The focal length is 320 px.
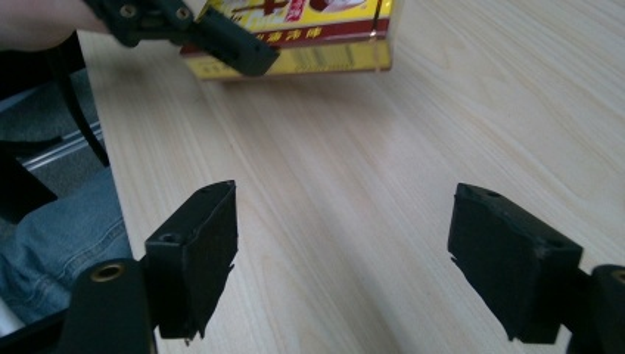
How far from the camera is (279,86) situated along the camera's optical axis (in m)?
0.232

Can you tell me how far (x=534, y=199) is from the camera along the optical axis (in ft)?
0.561

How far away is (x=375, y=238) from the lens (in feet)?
0.562

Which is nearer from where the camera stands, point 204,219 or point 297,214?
point 204,219

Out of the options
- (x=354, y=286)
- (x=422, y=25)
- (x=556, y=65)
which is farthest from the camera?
(x=422, y=25)

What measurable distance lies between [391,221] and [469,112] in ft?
0.297

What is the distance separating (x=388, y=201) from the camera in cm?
18.0

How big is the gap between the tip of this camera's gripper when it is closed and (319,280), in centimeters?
7.0

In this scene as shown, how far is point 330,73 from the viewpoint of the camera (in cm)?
17.3

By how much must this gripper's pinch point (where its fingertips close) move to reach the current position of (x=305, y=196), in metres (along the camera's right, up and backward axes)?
(-0.012, -0.005, -0.075)

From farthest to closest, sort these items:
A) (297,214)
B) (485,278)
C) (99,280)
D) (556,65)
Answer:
(556,65), (297,214), (485,278), (99,280)

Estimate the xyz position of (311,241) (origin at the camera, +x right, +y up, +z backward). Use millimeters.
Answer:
(0, -35, -174)

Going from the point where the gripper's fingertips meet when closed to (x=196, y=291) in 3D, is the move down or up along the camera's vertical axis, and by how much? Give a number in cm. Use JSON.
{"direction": "down", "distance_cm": 1.8}

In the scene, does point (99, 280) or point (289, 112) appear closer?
point (99, 280)

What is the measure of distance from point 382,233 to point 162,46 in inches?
9.24

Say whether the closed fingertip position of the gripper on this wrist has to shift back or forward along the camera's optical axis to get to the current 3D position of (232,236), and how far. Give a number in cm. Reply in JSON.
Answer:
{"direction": "back", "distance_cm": 2.1}

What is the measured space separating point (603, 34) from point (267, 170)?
0.808 feet

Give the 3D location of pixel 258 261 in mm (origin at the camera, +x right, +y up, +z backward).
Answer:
(-29, -46, -172)

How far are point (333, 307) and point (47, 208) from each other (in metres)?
0.297

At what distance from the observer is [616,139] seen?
0.181 metres

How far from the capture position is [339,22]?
155mm

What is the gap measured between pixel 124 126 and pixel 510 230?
24.2 cm

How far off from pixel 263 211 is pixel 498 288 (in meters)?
0.131

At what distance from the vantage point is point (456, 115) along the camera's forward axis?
0.202 meters

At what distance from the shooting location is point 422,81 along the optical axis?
0.218 m

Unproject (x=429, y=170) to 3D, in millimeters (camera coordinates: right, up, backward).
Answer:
(68, 4, -186)

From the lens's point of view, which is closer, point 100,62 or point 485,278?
point 485,278
